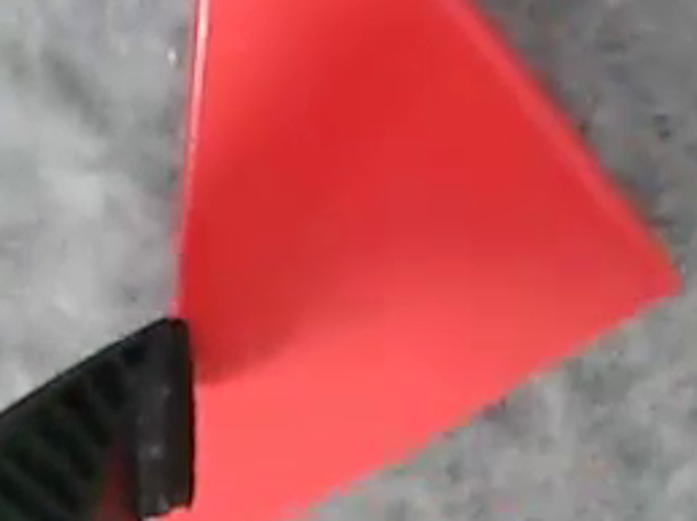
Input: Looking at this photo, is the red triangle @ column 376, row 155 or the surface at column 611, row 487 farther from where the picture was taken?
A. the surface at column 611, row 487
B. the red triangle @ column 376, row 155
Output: A
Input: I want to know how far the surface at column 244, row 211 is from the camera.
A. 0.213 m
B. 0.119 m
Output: B
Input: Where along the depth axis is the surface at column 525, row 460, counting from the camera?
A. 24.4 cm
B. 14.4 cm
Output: B
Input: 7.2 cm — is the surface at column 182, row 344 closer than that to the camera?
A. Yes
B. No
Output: B
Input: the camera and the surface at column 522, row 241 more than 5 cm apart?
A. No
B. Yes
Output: B
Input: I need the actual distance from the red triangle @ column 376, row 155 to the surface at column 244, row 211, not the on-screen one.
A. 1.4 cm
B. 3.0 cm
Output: A
